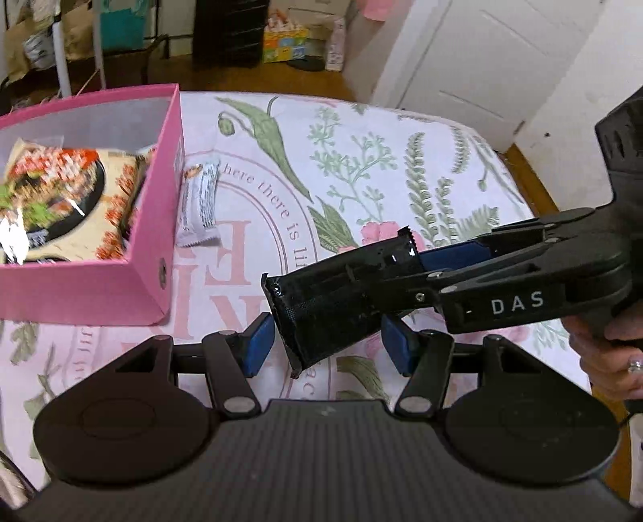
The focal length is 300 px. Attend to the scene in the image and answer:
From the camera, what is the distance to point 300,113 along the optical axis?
443 millimetres

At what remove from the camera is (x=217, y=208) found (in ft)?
1.001

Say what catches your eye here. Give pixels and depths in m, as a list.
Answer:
- white snack bar (201, 201): 0.263 m
- flowered cloth (402, 169): 0.416 m
- pink box (161, 225): 0.214 m
- black snack packet (329, 304): 0.163 m
- white door (483, 51): 1.017 m

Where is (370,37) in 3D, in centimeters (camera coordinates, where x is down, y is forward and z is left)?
(-102.6, 118.5, -21.9)

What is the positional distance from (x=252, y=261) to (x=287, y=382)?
4.68 inches

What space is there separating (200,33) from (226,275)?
1.425 metres

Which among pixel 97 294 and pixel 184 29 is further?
pixel 184 29

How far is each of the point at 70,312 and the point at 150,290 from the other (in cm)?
9.5

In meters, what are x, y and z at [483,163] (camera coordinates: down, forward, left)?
(-0.161, 0.493, -0.298)

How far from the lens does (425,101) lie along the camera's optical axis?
127.3cm

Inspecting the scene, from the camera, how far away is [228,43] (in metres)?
1.173

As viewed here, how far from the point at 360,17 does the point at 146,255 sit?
164.0 cm

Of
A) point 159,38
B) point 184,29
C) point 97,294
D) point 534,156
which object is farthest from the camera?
point 534,156

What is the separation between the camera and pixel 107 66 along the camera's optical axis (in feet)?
2.953

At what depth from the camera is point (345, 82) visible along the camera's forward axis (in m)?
1.490

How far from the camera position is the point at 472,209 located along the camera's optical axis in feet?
1.345

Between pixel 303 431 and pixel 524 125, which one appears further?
pixel 524 125

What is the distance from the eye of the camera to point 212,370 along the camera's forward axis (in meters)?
0.076
